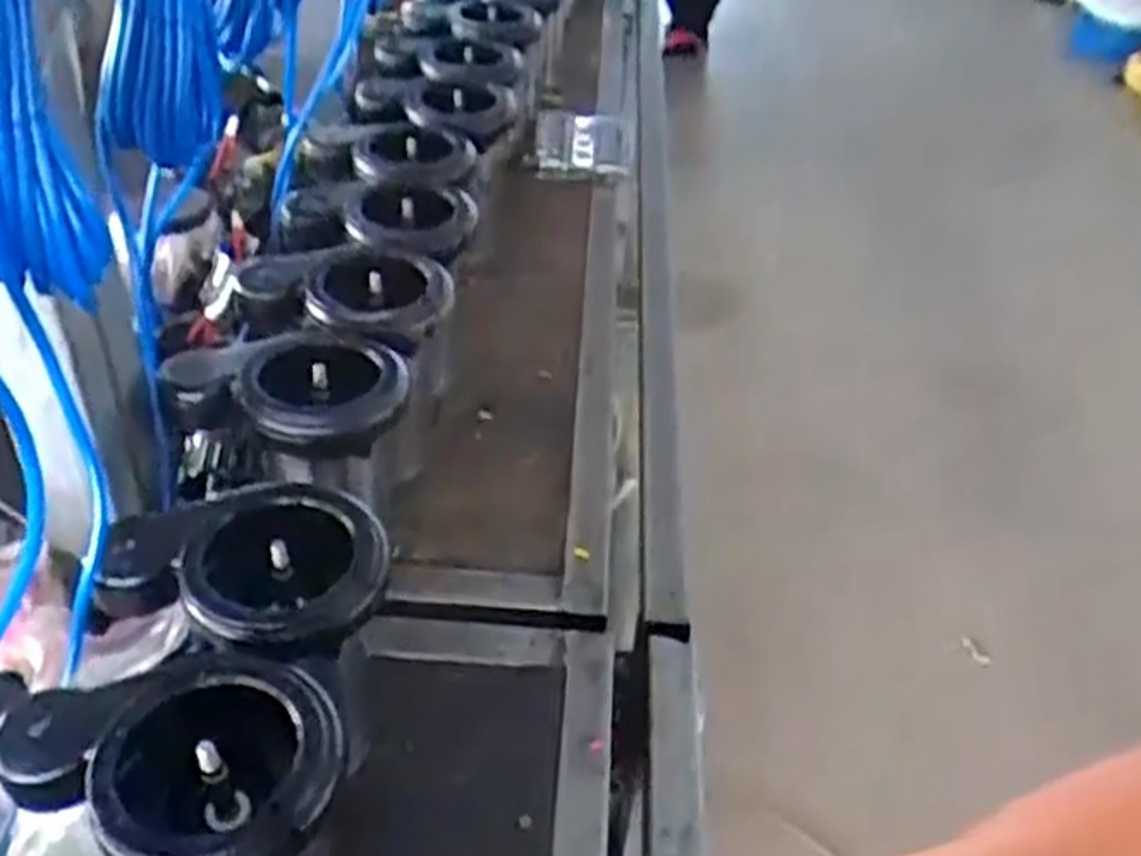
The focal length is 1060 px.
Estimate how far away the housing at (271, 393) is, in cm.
75.5
